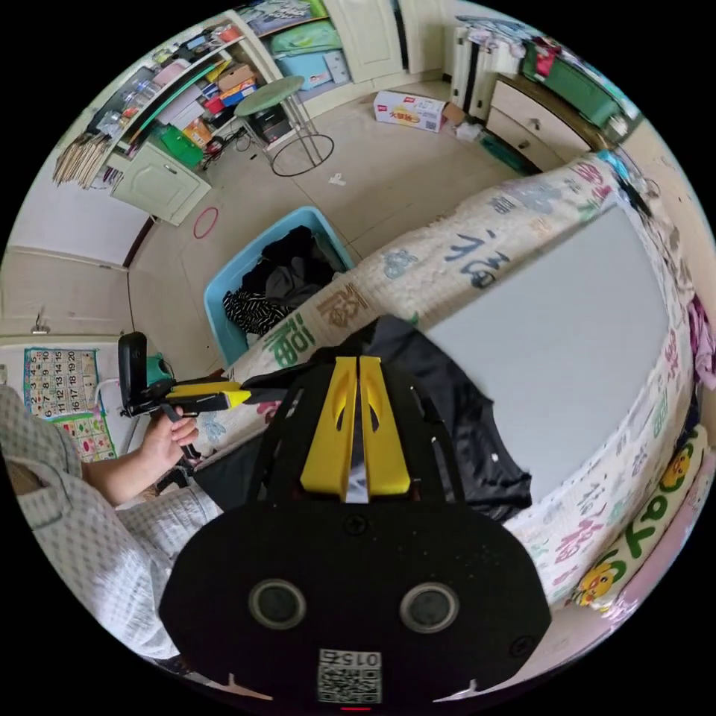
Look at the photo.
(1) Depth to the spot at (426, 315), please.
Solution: The depth of the spot at (426, 315) is 44 centimetres.
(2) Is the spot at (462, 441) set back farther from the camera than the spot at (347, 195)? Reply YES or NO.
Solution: NO.
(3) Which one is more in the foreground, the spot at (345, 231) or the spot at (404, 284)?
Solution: Of the spot at (345, 231) and the spot at (404, 284), the camera is closer to the spot at (404, 284).
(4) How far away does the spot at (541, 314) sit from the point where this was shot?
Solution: The spot at (541, 314) lies at roughly 38 centimetres from the camera.
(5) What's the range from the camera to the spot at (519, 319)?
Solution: From the lens, the spot at (519, 319) is about 39 centimetres away.
